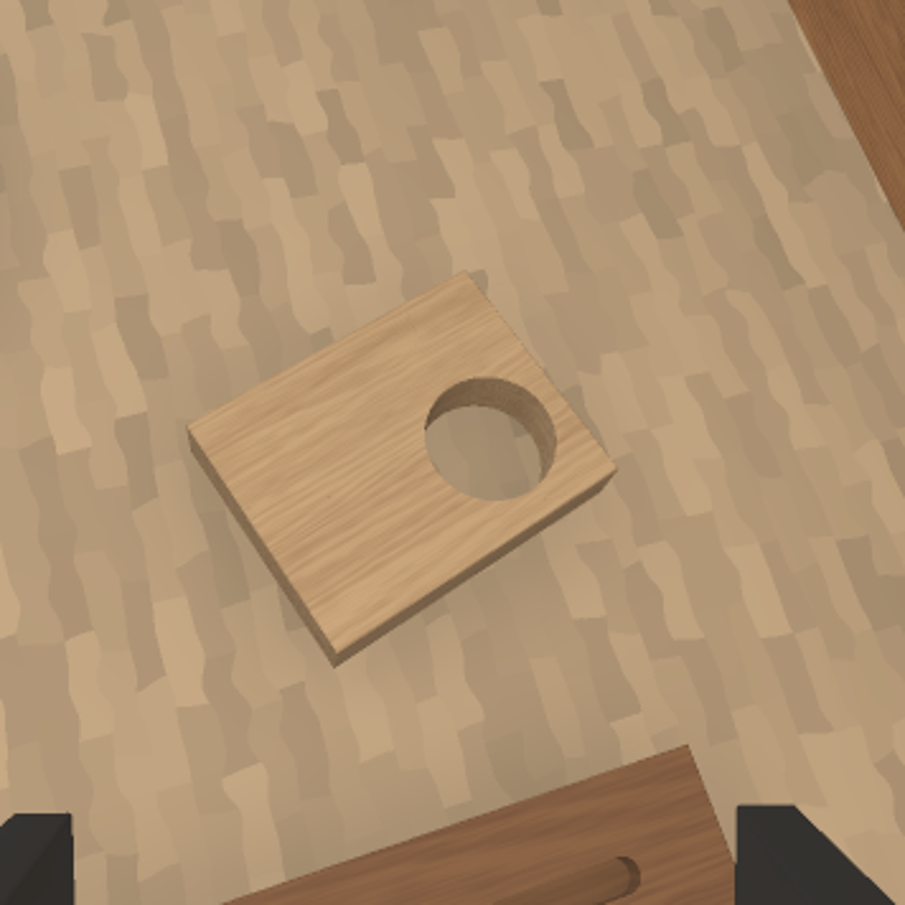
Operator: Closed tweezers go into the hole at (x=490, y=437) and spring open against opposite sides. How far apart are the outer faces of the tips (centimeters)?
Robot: 4.5 cm
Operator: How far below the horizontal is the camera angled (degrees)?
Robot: 67°
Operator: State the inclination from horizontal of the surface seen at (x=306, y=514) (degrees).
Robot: 0°
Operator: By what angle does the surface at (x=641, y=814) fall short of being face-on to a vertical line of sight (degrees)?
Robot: 0°
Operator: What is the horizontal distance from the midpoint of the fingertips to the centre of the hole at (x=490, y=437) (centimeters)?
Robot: 14.6 cm
